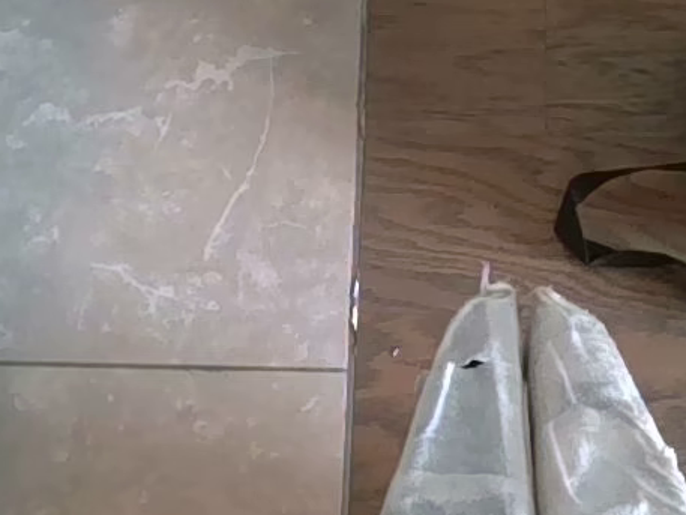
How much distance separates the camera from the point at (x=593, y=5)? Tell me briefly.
72.3 cm.

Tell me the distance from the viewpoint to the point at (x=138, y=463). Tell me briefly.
It's about 65.3 cm away.

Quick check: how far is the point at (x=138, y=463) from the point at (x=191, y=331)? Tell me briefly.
Roughly 9.6 cm.

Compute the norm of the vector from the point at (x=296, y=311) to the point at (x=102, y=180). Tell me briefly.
They're about 17.1 cm apart.

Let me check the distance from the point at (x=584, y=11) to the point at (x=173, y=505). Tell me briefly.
I get 45.5 cm.

